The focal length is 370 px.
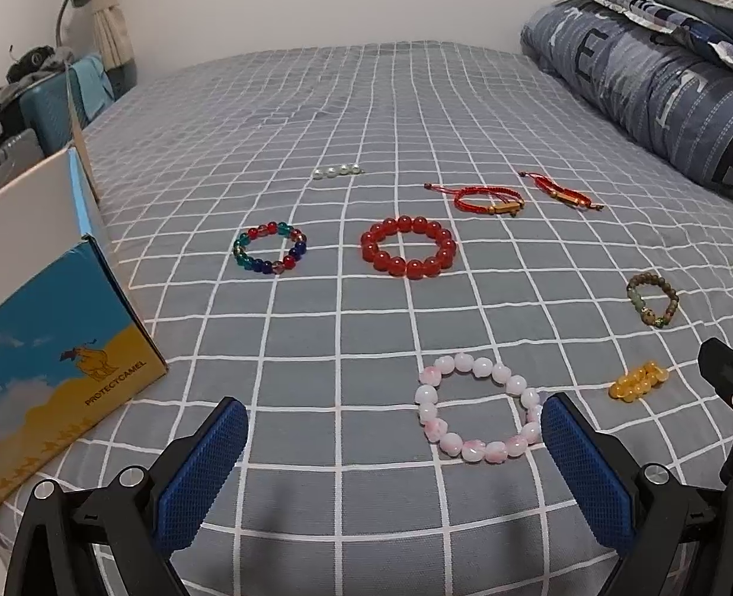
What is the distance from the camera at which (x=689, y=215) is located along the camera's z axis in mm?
330

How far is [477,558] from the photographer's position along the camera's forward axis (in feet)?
0.422

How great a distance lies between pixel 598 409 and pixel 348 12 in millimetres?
1259

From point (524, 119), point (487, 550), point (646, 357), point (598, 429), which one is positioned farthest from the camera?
point (524, 119)

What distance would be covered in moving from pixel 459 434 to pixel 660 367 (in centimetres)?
16.5

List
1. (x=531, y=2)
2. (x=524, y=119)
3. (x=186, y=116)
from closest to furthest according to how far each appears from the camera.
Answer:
(x=524, y=119) < (x=186, y=116) < (x=531, y=2)

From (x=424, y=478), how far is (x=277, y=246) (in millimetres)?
224

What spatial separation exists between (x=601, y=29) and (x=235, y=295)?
98.3 cm

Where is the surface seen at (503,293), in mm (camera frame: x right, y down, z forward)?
(102, -4, 258)

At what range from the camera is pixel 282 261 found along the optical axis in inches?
11.27

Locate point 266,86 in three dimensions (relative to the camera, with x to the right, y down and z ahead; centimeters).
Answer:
(-27.3, -55.4, 82.2)

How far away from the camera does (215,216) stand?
353 millimetres

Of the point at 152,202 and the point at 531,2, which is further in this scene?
the point at 531,2

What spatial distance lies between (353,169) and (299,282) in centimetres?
20.1

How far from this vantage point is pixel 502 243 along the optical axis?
299 millimetres

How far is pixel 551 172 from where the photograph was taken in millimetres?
419

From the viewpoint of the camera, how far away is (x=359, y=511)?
0.151 meters

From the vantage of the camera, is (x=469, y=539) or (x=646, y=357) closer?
(x=469, y=539)

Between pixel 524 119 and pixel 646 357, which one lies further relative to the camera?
pixel 524 119

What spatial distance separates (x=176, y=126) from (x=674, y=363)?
93.1 centimetres

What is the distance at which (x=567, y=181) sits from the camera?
1.316ft

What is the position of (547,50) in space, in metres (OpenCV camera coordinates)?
(0.520, -0.743, 0.799)

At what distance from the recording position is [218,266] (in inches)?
11.49
